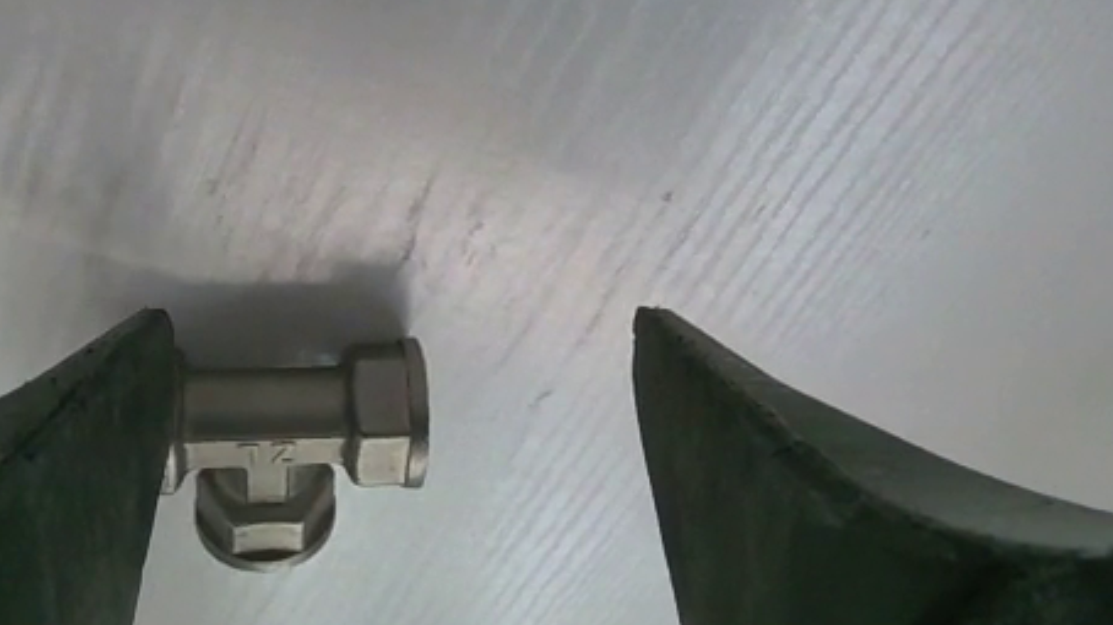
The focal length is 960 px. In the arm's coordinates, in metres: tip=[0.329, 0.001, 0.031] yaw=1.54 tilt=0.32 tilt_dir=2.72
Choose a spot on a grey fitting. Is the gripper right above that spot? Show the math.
Grey fitting: at (265, 437)
Spot straight below the gripper: (388, 255)
Gap right in the image ≈ -0.022 m
Gap up in the image ≈ -0.020 m
Image right, in the arm's axes = (cos(yaw), sin(yaw)) = (cos(1.54), sin(1.54)) = (0.031, 1.000)
Image up, in the arm's axes = (-sin(yaw), cos(yaw)) = (-1.000, 0.031)
Move = gap right · image right + gap up · image up = -0.022 · (0.031, 1.000) + (-0.020) · (-1.000, 0.031) = (0.019, -0.023) m
Target = tip + move = (0.329, 0.001) + (0.019, -0.023) = (0.348, -0.022) m
Distance to move = √(0.019² + (-0.023)²) = 0.030 m
Lined up (within 0.02 m)? 0.030 ≥ 0.02, so no
